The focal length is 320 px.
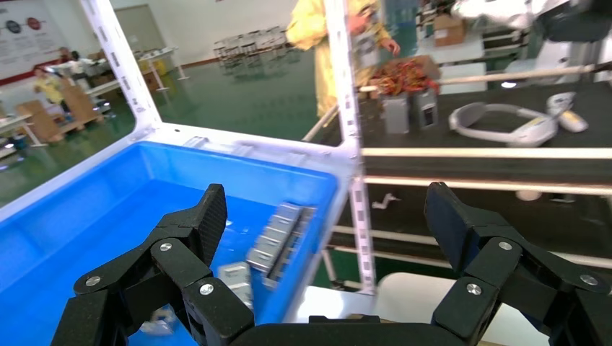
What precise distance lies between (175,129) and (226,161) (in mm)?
315

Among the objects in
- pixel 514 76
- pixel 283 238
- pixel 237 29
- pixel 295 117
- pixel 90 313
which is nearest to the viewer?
pixel 90 313

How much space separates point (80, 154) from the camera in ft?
12.51

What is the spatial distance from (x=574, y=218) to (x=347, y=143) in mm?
1185

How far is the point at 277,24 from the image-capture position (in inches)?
208.05

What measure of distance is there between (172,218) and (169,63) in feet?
22.19

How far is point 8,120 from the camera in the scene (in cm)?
391.7

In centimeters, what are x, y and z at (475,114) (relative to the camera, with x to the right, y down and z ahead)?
(64.7, -23.6, 119.4)

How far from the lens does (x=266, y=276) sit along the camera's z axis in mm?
364

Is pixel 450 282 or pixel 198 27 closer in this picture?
pixel 450 282

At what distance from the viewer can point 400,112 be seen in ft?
4.03

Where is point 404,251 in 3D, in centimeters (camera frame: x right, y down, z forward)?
(40.5, 31.3, 130.0)

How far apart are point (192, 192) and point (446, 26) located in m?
3.87

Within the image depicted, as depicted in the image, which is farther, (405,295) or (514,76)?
(514,76)

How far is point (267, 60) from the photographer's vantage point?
19.684ft

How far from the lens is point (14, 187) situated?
3.29m

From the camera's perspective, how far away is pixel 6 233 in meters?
0.36

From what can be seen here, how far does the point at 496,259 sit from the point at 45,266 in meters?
0.50

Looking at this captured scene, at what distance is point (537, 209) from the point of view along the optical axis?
1.29 meters

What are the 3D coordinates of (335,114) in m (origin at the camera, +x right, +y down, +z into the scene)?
(0.140, -0.303, 1.541)

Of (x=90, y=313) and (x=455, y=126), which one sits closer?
(x=90, y=313)

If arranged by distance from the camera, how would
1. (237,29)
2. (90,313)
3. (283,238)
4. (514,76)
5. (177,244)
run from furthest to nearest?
(237,29) > (514,76) > (283,238) > (177,244) > (90,313)

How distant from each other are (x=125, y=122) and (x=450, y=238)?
5.21 meters
